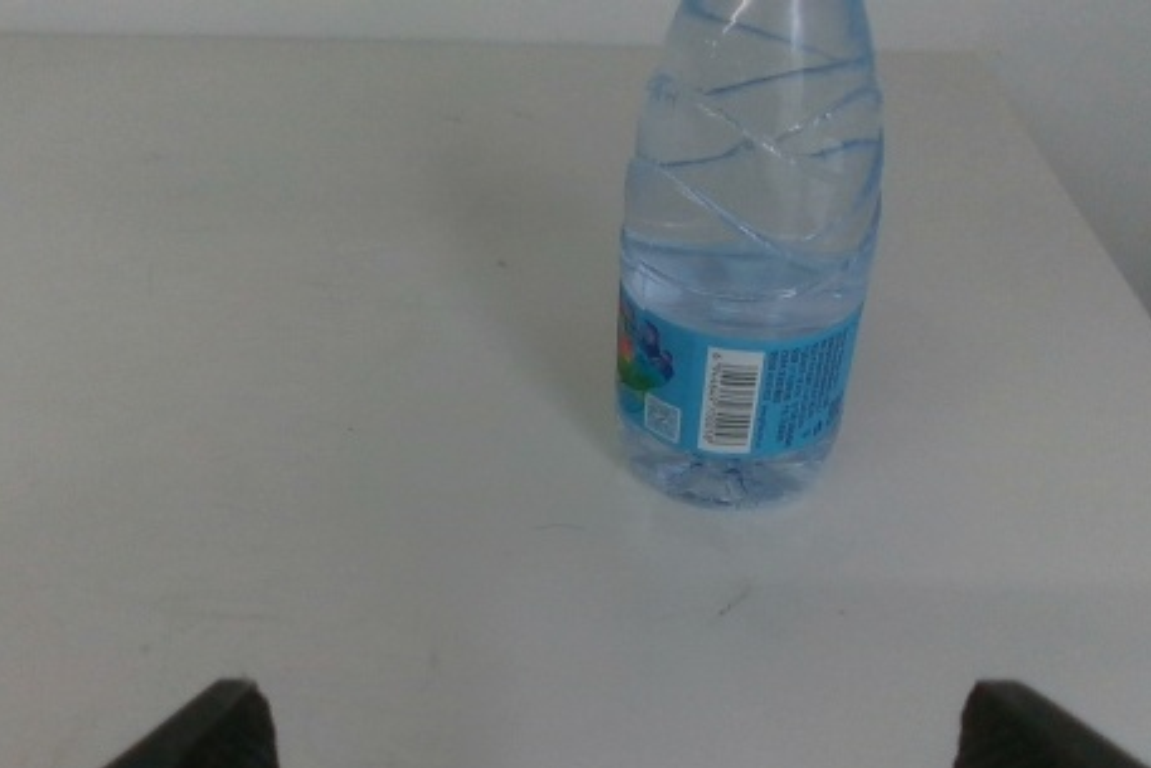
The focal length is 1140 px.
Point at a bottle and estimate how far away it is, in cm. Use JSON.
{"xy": [754, 167], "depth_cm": 25.1}
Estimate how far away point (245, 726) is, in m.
0.106
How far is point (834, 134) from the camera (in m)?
0.248
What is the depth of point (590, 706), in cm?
26.7
